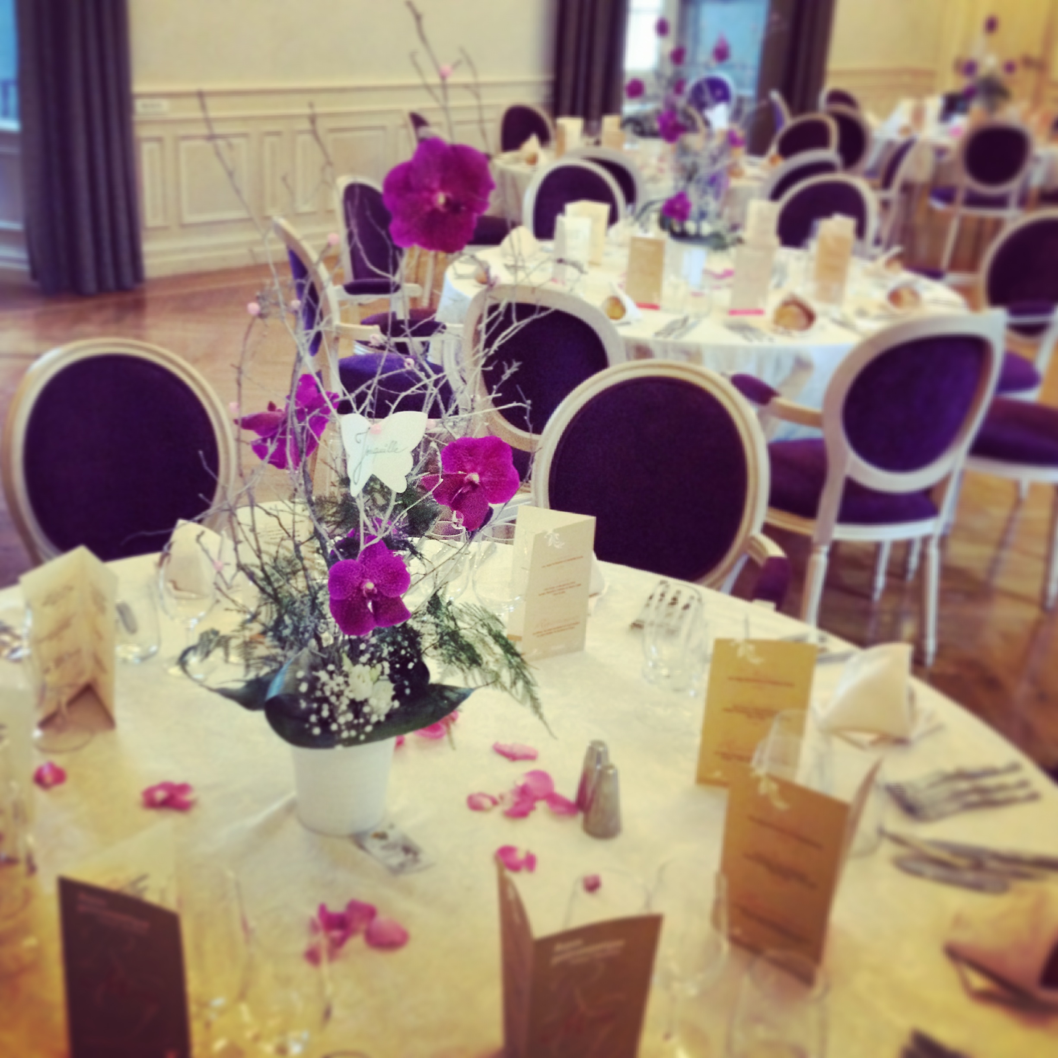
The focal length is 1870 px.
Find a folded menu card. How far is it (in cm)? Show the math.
Location: (784, 861)
Edges: (773, 948), (795, 783)
Size in the image = √((795 - 773)² + (948 - 783)²) = 166 px
Actual size ≈ 18.0 cm
Distance = focal length · actual size / size in the image = 1870 · 18.0 / 166 = 202.8 cm
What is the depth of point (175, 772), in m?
2.294
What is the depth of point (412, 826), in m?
2.230
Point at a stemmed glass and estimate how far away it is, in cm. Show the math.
Location: (183, 604)
Edges: (167, 548), (186, 674)
Size in the image = √((186 - 167)² + (674 - 548)²) = 127 px
Actual size ≈ 18.1 cm
Distance = focal length · actual size / size in the image = 1870 · 18.1 / 127 = 266.5 cm
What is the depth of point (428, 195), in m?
2.170
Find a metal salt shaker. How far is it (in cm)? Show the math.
Location: (604, 805)
Edges: (600, 837), (610, 764)
Size in the image = √((610 - 600)² + (837 - 764)²) = 74 px
Actual size ≈ 8.8 cm
Distance = focal length · actual size / size in the image = 1870 · 8.8 / 74 = 222.4 cm
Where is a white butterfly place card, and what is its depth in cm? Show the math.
Location: (381, 447)
Edges: (349, 474), (425, 414)
Size in the image = √((425 - 349)² + (474 - 414)²) = 97 px
Actual size ≈ 10.5 cm
Distance = focal length · actual size / size in the image = 1870 · 10.5 / 97 = 202.4 cm
